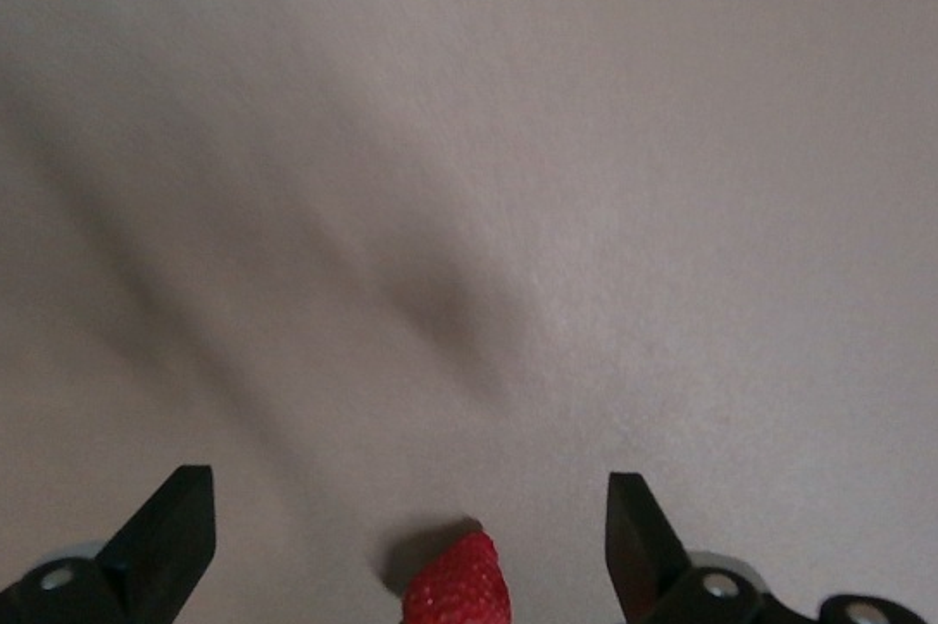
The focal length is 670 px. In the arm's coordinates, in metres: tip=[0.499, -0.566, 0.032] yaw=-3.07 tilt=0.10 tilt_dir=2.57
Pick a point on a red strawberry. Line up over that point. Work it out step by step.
Red strawberry: pixel (457, 599)
Spot straight below the gripper: (409, 442)
Error right in the picture ≈ 0.011 m
Error up in the picture ≈ -0.037 m
Picture right, in the arm's axes = (cos(yaw), sin(yaw)) = (cos(-3.07), sin(-3.07)) = (-0.997, -0.072)
Picture up, in the arm's axes = (-sin(yaw), cos(yaw)) = (0.072, -0.997)
Move = error right × picture right + error up × picture up = 0.011 × (-0.997, -0.072) + (-0.037) × (0.072, -0.997) = (-0.014, 0.036) m
New position = tip + move = (0.499, -0.566) + (-0.014, 0.036) = (0.485, -0.530) m
Distance to move = √((-0.014)² + 0.036²) = 0.039 m
Lined up before moving (within 0.02 m)? 0.039 ≥ 0.02, so no
